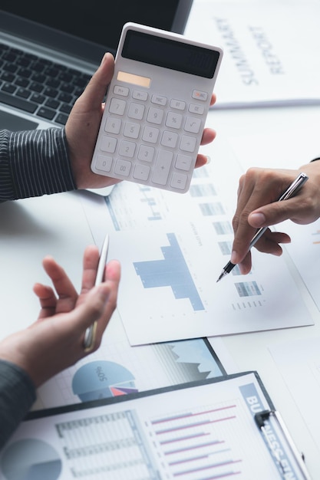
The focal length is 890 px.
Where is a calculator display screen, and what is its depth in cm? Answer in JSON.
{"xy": [169, 54], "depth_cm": 99.6}
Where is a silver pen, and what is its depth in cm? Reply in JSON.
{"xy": [97, 282], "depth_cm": 87.8}
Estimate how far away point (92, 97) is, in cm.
101.2
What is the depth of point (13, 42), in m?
1.188
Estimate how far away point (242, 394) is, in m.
0.929
